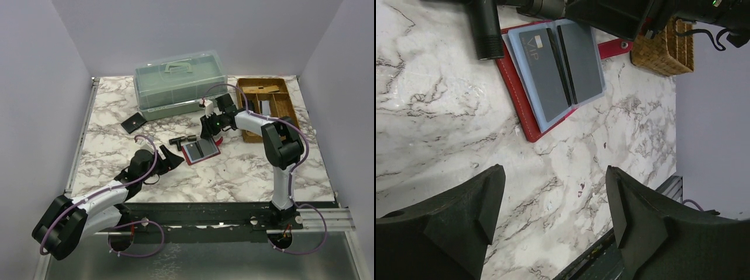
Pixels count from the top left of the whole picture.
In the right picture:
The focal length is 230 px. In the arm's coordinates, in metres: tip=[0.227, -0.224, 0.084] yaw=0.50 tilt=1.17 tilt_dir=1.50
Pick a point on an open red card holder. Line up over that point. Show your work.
Open red card holder: at (526, 123)
Spot straight below the gripper: (489, 165)
Offset right in the image ≈ 0.034 m
Offset up in the image ≈ 0.037 m
Image right, in the arm's axes = (cos(yaw), sin(yaw)) = (cos(0.50), sin(0.50)) = (0.878, 0.479)
Image up, in the arm's axes = (-sin(yaw), cos(yaw)) = (-0.479, 0.878)
Move = offset right × image right + offset up × image up = 0.034 × (0.878, 0.479) + 0.037 × (-0.479, 0.878) = (0.012, 0.049) m
Target = tip + move = (0.227, -0.224) + (0.012, 0.049) = (0.239, -0.175) m
Length of the move = √(0.012² + 0.049²) = 0.050 m
Lined up to begin with (within 0.02 m)? 0.050 ≥ 0.02, so no
